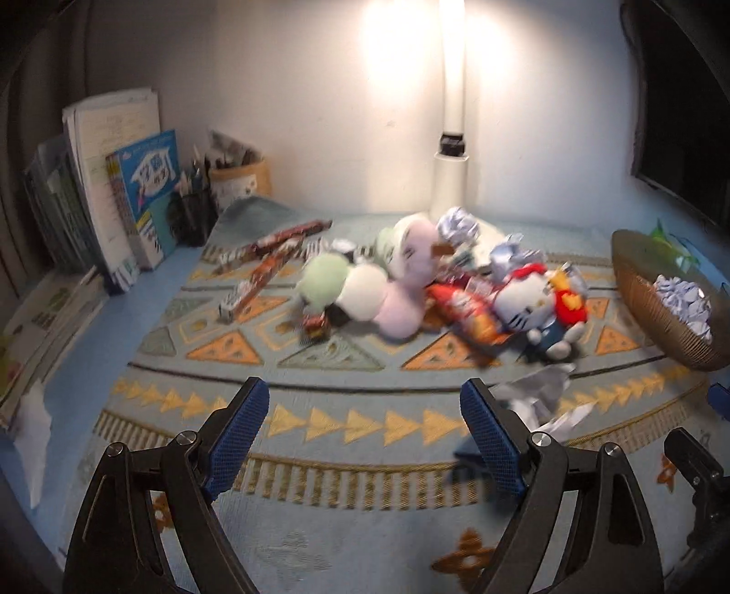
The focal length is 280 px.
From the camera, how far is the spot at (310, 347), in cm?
22.6 cm.
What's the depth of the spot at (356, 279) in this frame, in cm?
23.0 cm.
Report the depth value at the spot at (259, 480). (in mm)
140 mm.
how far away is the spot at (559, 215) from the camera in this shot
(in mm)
387 mm.
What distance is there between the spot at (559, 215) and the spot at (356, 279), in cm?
41.0 cm.
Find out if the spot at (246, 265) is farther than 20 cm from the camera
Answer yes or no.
Yes.
